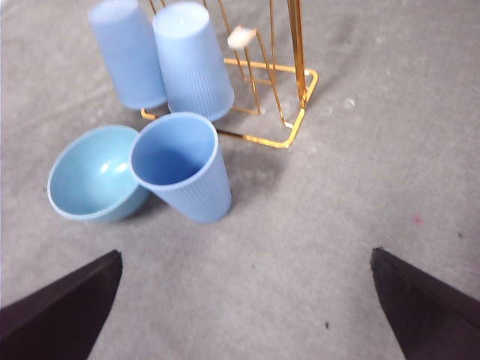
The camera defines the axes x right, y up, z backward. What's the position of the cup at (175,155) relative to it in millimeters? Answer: (-72, 24, -346)
